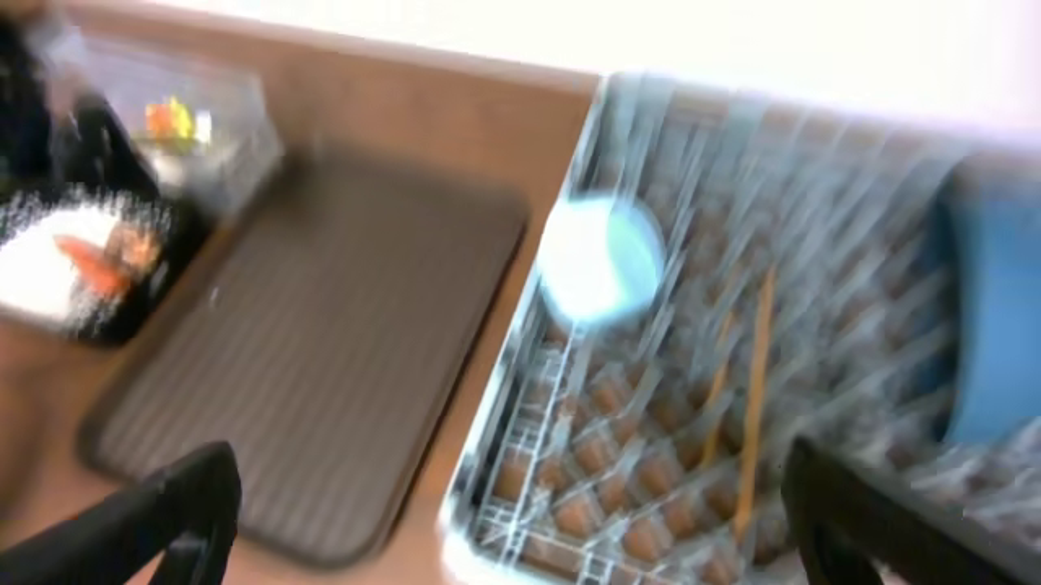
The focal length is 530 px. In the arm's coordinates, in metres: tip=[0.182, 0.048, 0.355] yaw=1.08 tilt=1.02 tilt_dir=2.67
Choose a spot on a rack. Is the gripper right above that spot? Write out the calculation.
Rack: pixel (537, 405)
Going straight down, the gripper lands: below the picture
Gap right in the picture ≈ 0.009 m
Gap up in the picture ≈ 0.155 m
Picture right, in the arm's axes = (cos(yaw), sin(yaw)) = (cos(1.08), sin(1.08)) = (0.471, 0.882)
Picture up, in the arm's axes = (-sin(yaw), cos(yaw)) = (-0.882, 0.471)
Move = gap right × picture right + gap up × picture up = 0.009 × (0.471, 0.882) + 0.155 × (-0.882, 0.471) = (-0.132, 0.081) m
New position = tip + move = (0.182, 0.048) + (-0.132, 0.081) = (0.050, 0.129) m
Distance to move = √((-0.132)² + 0.081²) = 0.155 m
Lined up (within 0.02 m)? 0.155 ≥ 0.02, so no
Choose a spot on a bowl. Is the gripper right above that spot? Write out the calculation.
Bowl: pixel (601, 259)
Going straight down, the gripper lands: below the picture
Gap right in the picture ≈ 0.060 m
Gap up in the picture ≈ 0.237 m
Picture right, in the arm's axes = (cos(yaw), sin(yaw)) = (cos(1.08), sin(1.08)) = (0.471, 0.882)
Picture up, in the arm's axes = (-sin(yaw), cos(yaw)) = (-0.882, 0.471)
Move = gap right × picture right + gap up × picture up = 0.060 × (0.471, 0.882) + 0.237 × (-0.882, 0.471) = (-0.181, 0.165) m
New position = tip + move = (0.182, 0.048) + (-0.181, 0.165) = (0.001, 0.213) m
Distance to move = √((-0.181)² + 0.165²) = 0.245 m
Lined up (within 0.02 m)? 0.245 ≥ 0.02, so no
